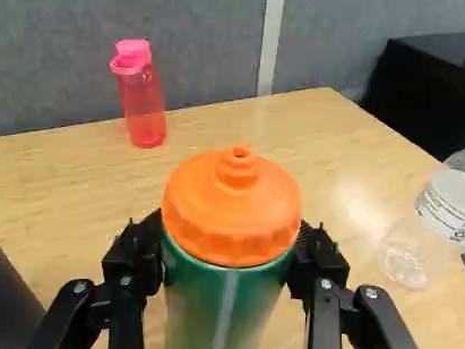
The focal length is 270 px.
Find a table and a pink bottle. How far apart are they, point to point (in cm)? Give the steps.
Table: at (61, 187), depth: about 41.1 cm
Pink bottle: at (143, 108), depth: about 42.4 cm
Offset in the image plane: about 17.2 cm
Depth offset = 42.4 - 41.1 = 1.3 cm
Straight-line distance = sqrt(offset in the image plane^2 + depth offset^2) = sqrt(17.2^2 + 1.3^2) = 17.2 cm
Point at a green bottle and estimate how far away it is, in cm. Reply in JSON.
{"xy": [212, 318], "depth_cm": 13.7}
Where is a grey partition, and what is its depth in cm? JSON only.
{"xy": [78, 8], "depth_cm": 44.7}
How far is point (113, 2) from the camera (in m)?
0.461
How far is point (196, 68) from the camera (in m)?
0.585
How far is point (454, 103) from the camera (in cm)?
58.3
